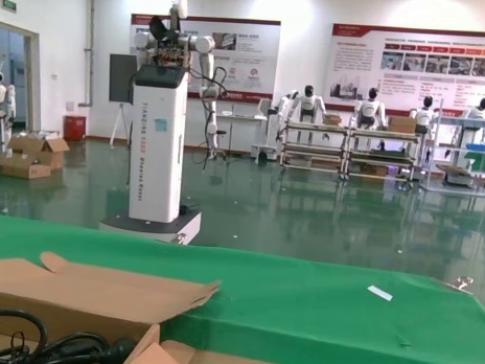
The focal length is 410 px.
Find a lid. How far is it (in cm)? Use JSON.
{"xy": [121, 295], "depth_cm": 56.8}
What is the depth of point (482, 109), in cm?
567.1
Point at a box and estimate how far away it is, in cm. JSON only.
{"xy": [400, 123], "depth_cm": 575.8}
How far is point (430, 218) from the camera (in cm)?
430.0
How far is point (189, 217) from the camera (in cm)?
288.7
